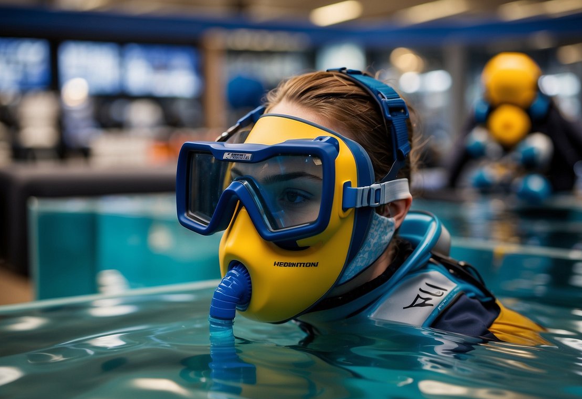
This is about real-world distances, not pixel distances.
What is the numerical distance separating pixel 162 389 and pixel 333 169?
38 centimetres

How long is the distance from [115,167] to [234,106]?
219cm

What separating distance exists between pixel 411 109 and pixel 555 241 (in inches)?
48.1

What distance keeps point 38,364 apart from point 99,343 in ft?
0.39

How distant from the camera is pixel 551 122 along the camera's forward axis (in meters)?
3.61

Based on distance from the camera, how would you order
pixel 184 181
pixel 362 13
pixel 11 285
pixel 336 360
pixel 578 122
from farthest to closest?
pixel 362 13 → pixel 11 285 → pixel 578 122 → pixel 184 181 → pixel 336 360

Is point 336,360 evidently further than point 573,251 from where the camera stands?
No

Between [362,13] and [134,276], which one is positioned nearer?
[134,276]

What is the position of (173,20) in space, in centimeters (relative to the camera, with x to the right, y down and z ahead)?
(-213, -324, 1148)

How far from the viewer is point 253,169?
991 mm

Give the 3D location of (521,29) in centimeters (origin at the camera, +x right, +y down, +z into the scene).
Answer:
(432, -319, 1196)

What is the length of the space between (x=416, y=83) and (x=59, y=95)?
7135 millimetres

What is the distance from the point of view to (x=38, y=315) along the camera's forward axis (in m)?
1.25

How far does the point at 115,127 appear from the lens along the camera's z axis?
10961 mm

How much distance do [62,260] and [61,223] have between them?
165 mm

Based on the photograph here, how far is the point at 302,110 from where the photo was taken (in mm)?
1053

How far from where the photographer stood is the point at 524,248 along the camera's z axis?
6.54ft

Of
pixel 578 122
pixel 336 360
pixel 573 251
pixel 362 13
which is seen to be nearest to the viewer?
pixel 336 360

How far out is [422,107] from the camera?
13135mm

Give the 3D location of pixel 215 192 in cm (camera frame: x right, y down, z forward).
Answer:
(-13, -1, 112)

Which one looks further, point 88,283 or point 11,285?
point 11,285

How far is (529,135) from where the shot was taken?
3600 mm

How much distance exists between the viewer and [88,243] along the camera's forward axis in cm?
287
